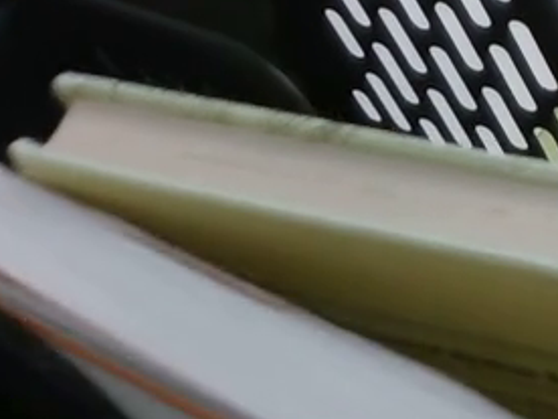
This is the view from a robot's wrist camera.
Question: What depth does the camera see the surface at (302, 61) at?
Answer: It's 0.422 m away.

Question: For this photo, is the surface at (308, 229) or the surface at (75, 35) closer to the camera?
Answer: The surface at (308, 229) is closer.

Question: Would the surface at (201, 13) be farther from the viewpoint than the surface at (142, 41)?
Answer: Yes

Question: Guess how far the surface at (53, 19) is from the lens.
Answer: 0.320 m.

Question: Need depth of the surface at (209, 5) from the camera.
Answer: Roughly 0.374 m.

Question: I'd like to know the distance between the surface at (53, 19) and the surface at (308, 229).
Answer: ~0.125 m

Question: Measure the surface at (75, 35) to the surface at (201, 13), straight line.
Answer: Somewhere around 0.061 m.

